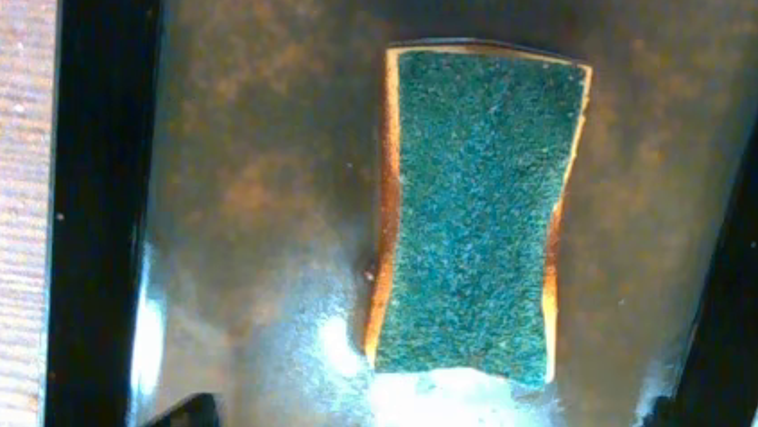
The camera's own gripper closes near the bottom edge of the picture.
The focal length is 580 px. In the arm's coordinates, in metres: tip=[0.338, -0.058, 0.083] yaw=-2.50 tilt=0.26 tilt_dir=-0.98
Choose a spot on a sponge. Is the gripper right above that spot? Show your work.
Sponge: at (486, 101)
Where the gripper would land: (426, 302)
Offset right in the image ≈ 0.014 m
Offset up in the image ≈ 0.052 m
Image right, in the arm's axes = (cos(yaw), sin(yaw)) = (cos(-2.50), sin(-2.50)) = (-0.801, -0.598)
Image up, in the arm's axes = (-sin(yaw), cos(yaw)) = (0.598, -0.801)
Move = offset right × image right + offset up × image up = 0.014 × (-0.801, -0.598) + 0.052 × (0.598, -0.801) = (0.020, -0.050) m
New position = tip + move = (0.338, -0.058) + (0.020, -0.050) = (0.358, -0.108) m
Length of the move = √(0.020² + (-0.050)²) = 0.054 m
Lined up (within 0.02 m)? 0.054 ≥ 0.02, so no
